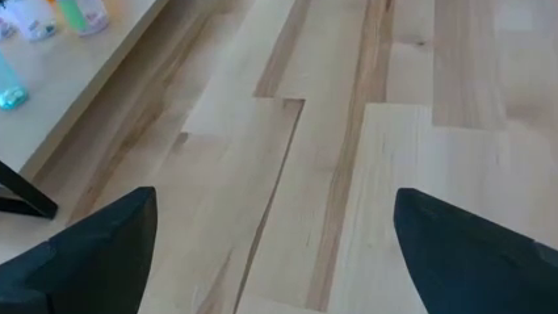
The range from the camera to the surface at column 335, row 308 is 0.212 metres.
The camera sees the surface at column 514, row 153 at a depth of 0.259 metres.
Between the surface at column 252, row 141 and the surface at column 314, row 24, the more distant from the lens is the surface at column 314, row 24.
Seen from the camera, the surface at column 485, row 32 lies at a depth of 0.341 metres.
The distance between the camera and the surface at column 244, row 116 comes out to 0.316 metres.
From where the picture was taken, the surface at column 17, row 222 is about 0.277 metres away.
